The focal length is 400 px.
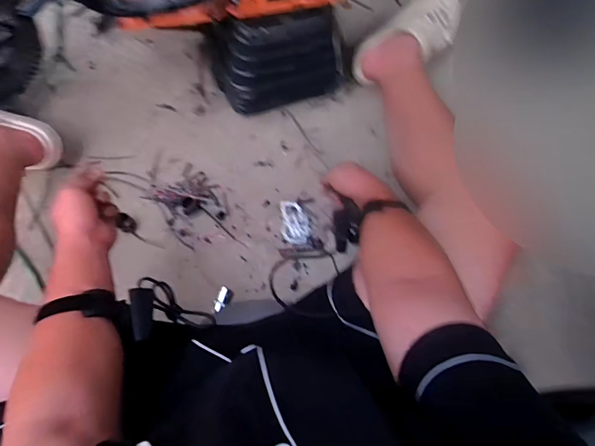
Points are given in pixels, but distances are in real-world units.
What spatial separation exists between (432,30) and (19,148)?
940 mm

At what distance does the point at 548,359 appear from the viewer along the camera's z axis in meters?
0.98

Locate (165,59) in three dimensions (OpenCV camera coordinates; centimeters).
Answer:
(-33.6, -41.7, 101.6)

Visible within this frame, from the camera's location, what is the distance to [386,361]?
0.42 meters

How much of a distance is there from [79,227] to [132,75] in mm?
636

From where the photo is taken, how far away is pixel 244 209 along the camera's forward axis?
0.89m

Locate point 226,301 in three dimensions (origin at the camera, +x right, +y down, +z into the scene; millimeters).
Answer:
(-145, 159, 809)

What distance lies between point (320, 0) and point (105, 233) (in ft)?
1.89

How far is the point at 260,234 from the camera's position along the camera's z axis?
867 mm

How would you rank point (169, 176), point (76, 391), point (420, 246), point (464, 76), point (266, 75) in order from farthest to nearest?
point (464, 76)
point (169, 176)
point (266, 75)
point (420, 246)
point (76, 391)

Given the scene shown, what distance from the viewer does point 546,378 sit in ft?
3.25

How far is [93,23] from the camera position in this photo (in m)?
1.01

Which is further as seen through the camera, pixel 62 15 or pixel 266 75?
pixel 62 15

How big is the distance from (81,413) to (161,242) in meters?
0.51

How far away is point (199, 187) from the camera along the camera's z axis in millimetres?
888

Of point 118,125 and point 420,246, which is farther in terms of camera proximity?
point 118,125

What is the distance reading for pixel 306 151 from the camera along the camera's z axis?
3.106 ft

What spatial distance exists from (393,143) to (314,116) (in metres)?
0.27

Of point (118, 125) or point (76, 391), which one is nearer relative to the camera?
point (76, 391)

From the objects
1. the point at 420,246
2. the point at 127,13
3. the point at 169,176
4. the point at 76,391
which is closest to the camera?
the point at 76,391

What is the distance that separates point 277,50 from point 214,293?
0.50 m

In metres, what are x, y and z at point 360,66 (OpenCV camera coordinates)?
(0.150, -0.371, 0.947)

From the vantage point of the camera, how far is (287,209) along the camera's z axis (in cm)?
88.3
